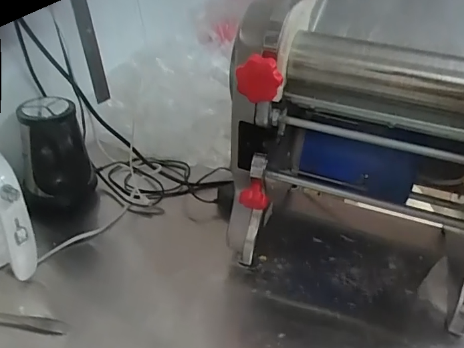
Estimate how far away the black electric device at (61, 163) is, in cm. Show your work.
Endpoints: (33, 97), (68, 215)
True size ≈ 19.9 cm
Size in the image = √((68 - 33)² + (215 - 97)²) = 123 px
Focal length ≈ 440 px
Distance from the camera = focal length × true size / size in the image = 440 × 19.9 / 123 = 71.2 cm
